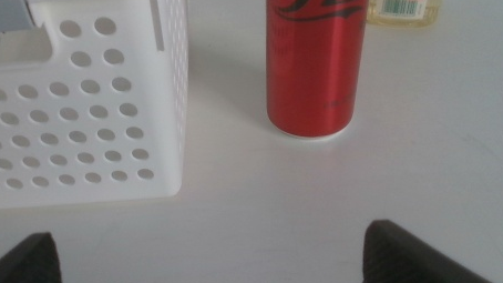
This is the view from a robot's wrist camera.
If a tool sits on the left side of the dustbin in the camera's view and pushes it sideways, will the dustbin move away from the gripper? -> no
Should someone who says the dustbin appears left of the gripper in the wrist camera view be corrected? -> no
